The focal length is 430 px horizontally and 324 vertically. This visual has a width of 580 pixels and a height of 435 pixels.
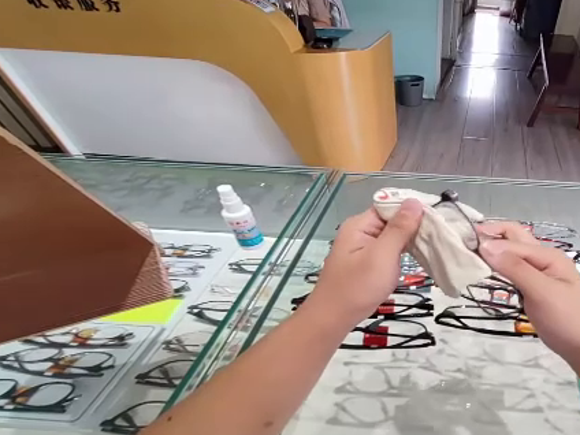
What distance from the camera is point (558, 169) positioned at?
211.6 centimetres

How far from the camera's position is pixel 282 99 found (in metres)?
2.001

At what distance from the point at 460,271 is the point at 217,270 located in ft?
2.166

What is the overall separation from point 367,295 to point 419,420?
1.253 feet

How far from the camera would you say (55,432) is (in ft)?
2.135

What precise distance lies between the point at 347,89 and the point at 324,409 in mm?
1781

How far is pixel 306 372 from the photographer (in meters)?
0.307

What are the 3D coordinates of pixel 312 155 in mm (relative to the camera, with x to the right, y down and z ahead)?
(121, -400, 2165)

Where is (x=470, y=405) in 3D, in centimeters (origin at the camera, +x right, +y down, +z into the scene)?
(23.2, 33.8, 52.1)

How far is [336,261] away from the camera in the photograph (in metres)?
0.310

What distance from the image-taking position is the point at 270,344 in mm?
310

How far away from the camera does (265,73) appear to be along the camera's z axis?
192.8 centimetres

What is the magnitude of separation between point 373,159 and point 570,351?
2173 millimetres

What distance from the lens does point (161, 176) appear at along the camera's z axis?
1.214 metres

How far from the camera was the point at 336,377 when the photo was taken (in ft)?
2.029

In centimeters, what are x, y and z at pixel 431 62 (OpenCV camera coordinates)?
(102.8, -154.8, 306.0)
